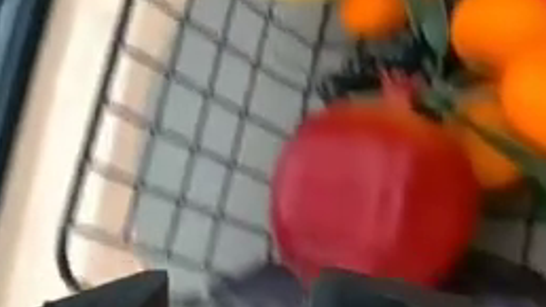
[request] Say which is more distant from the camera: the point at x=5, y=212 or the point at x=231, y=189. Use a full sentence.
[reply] Of the point at x=5, y=212 and the point at x=231, y=189, the one with the larger depth is the point at x=5, y=212.
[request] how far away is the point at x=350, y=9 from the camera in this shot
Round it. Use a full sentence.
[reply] From the viewpoint of this photo, the point at x=350, y=9 is 14 inches away.
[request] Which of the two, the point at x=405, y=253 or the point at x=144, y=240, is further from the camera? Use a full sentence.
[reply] In this photo, of the point at x=405, y=253 and the point at x=144, y=240, the more distant one is the point at x=144, y=240.
